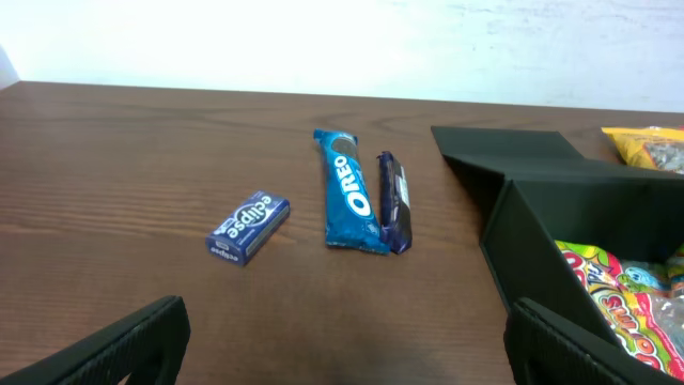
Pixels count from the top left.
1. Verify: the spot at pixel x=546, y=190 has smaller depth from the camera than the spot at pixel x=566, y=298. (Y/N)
N.
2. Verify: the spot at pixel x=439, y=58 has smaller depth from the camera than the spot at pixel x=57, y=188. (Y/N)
N.
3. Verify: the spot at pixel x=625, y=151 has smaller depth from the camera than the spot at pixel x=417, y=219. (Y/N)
N.
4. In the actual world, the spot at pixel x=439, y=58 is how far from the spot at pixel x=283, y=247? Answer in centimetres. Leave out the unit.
45.0
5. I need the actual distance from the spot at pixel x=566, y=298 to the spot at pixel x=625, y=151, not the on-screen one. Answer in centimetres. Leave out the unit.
36.6
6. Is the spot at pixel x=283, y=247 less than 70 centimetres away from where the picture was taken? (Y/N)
Y.
